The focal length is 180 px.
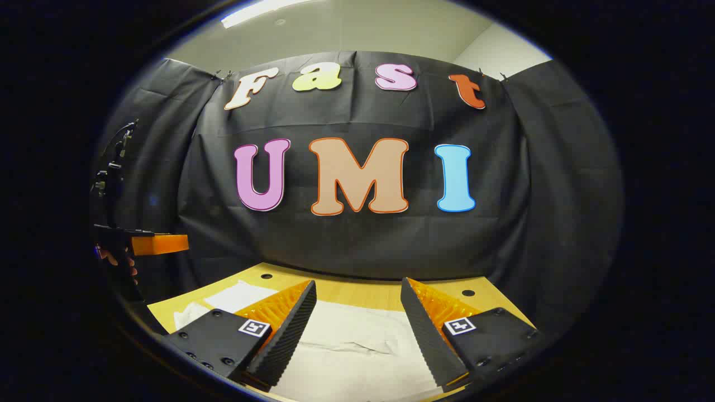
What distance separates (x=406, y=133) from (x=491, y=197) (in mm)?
433

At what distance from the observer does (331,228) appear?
610mm

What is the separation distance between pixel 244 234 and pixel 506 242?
1.160 m

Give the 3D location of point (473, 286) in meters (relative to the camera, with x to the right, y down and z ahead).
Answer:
(0.466, 0.370, 0.541)

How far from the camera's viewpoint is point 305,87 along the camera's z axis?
22.38 inches

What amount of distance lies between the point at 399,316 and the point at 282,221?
535 millimetres

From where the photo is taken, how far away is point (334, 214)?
59.7 cm

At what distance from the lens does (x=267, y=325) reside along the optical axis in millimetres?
65

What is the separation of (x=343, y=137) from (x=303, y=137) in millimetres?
144

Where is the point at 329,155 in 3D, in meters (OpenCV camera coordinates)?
(-0.095, -0.190, 0.570)

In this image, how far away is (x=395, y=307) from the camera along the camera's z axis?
0.464m

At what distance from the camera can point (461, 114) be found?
54.4cm

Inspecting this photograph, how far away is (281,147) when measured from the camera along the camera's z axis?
0.565 m

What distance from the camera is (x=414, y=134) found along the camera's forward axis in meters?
0.563

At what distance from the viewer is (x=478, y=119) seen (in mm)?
539

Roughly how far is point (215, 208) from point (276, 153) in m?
0.376

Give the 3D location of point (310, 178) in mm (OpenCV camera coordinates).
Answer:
(-161, -105, 585)

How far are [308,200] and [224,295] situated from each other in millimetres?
495
